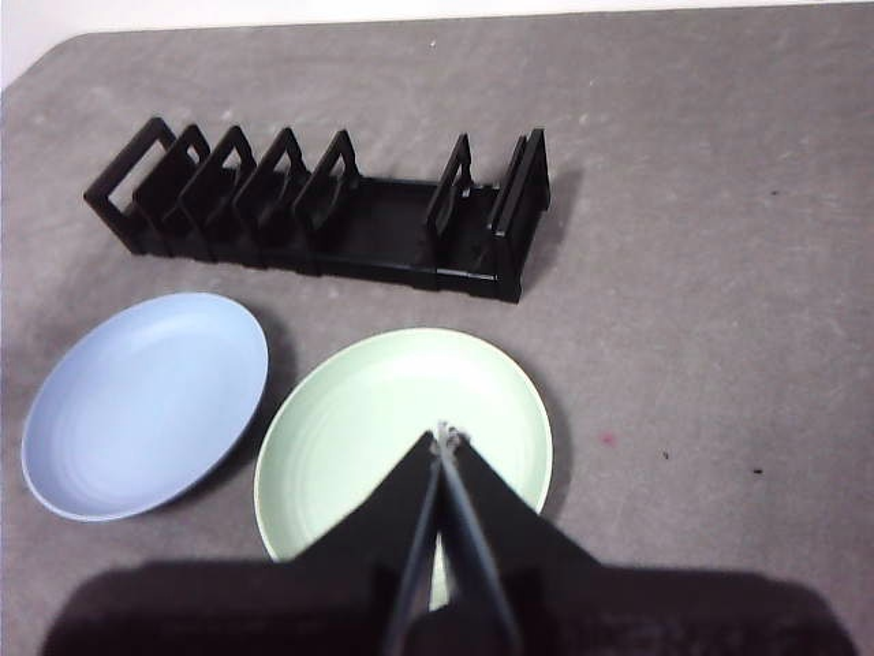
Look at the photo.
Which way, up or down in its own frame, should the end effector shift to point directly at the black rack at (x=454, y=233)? down
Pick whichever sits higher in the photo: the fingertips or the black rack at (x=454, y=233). the black rack at (x=454, y=233)
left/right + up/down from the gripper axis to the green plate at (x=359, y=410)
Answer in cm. 6.5 cm left and 15.3 cm down
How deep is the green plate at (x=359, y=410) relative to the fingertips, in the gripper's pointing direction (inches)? 11.4 in
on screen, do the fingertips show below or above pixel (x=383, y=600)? above
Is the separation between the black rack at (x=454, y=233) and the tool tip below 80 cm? yes
